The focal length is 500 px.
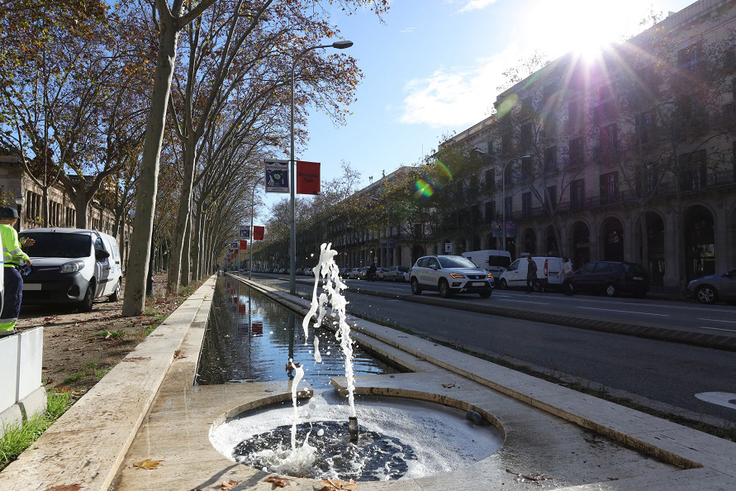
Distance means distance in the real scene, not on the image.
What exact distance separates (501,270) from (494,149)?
15.1 metres

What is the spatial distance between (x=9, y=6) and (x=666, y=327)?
19587mm

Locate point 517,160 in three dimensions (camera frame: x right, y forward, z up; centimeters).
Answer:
(1100, 3678, 623)

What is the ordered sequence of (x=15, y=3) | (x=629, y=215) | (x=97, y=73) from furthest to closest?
(x=629, y=215) > (x=97, y=73) > (x=15, y=3)

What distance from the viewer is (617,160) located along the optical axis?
27.2 m

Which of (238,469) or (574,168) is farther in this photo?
(574,168)

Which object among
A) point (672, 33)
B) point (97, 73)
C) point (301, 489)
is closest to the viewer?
point (301, 489)

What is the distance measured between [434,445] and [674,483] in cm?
148

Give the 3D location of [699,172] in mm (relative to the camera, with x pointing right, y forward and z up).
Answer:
(19012, 28688, 4196)

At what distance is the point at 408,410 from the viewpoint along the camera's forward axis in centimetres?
438

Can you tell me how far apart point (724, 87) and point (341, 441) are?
91.8 feet

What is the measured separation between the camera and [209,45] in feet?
58.6

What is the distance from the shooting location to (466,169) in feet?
145

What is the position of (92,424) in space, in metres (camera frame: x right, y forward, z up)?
(-1.89, 3.42, -1.22)

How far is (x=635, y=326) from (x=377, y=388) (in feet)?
22.1

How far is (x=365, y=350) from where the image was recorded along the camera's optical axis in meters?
7.52

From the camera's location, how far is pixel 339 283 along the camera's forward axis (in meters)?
4.84

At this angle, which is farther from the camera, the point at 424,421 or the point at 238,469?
the point at 424,421

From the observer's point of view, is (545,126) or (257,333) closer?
(257,333)

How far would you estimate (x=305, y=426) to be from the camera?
396cm

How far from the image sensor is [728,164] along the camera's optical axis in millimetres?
27422

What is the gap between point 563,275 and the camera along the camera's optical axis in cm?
2473

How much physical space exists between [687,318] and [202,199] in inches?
1011
